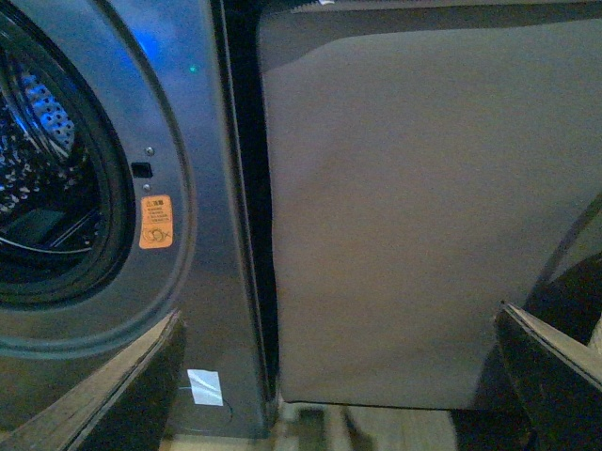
Does the washing machine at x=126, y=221 lie closer than 5.9 inches to the tips of the claw? Return JSON.
Answer: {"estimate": false}
